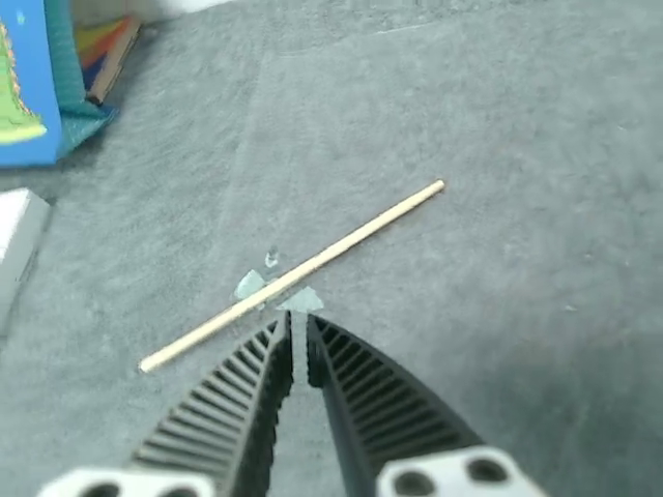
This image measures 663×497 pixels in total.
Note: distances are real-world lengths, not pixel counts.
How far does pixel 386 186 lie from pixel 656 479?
179 millimetres

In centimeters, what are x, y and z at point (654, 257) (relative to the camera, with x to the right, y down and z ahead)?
(14.2, 0.4, 20.5)

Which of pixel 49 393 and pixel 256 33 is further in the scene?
pixel 256 33

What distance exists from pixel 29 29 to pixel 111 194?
12.7 centimetres

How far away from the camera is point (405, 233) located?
25.0 cm

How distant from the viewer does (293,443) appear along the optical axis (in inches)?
8.40

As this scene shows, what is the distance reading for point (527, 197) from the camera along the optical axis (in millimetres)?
239

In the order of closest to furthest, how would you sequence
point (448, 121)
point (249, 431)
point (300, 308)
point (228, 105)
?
1. point (249, 431)
2. point (300, 308)
3. point (448, 121)
4. point (228, 105)

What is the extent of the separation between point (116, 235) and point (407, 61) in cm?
23.0

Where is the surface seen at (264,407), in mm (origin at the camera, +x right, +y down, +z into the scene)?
(-14, 33, 98)

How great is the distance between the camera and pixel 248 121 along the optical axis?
33.7 centimetres

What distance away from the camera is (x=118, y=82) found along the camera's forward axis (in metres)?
0.418

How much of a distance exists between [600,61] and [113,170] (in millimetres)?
335

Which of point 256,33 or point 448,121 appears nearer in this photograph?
point 448,121

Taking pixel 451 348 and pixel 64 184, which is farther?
pixel 64 184

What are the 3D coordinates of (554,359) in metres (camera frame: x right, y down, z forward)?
(0.095, 0.047, 0.197)

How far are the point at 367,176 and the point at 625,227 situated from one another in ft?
0.438

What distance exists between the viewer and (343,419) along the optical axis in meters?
0.093

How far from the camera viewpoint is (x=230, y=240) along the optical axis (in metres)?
0.285

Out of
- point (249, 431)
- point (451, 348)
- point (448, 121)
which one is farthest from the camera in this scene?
point (448, 121)

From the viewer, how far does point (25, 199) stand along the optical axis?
1.111 feet

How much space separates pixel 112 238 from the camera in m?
0.319

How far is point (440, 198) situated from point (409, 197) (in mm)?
17
